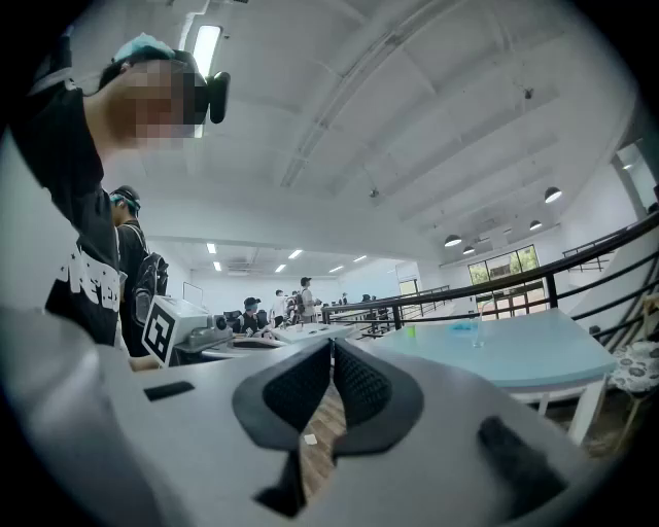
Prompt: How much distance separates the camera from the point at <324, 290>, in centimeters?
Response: 608 centimeters, roughly.

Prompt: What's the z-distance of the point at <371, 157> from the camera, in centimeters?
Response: 270 centimeters or so.

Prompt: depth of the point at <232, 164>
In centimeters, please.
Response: 235 centimeters, roughly.

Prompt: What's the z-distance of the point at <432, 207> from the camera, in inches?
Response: About 183 inches from the camera.

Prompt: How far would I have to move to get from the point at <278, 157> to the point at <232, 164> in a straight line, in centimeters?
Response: It's about 90 centimeters.

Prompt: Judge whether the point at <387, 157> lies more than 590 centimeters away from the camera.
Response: no

